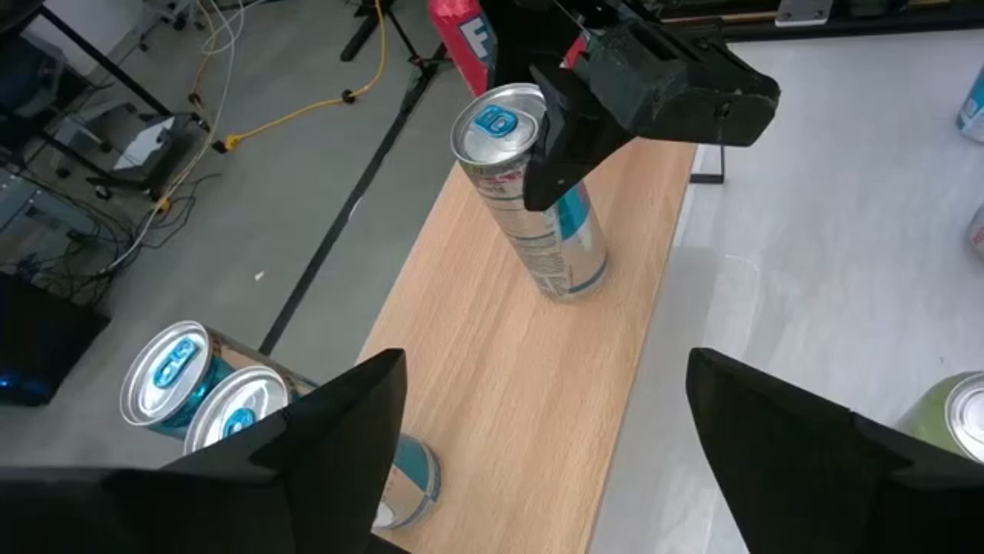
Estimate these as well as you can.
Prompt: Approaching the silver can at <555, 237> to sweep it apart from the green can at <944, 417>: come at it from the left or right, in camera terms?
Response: right

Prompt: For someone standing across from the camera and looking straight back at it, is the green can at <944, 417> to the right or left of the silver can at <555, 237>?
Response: left

